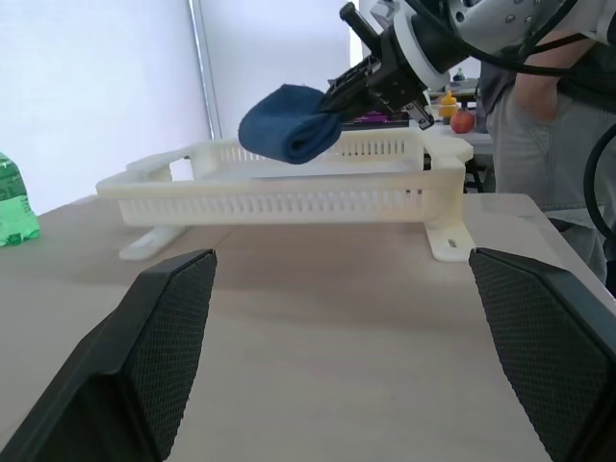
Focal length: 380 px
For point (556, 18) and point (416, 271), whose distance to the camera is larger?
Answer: Point (416, 271)
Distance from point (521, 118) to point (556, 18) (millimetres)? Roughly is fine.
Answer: 706 millimetres
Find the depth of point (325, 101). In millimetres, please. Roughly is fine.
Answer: 356 millimetres
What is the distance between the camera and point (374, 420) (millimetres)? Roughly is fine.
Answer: 202 millimetres
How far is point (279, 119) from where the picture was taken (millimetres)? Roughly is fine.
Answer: 355 millimetres
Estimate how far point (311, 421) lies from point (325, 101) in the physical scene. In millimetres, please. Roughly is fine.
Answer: 272 millimetres
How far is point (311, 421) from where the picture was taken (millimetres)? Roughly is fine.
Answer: 206 millimetres
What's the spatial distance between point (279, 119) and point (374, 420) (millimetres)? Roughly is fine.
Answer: 265 millimetres
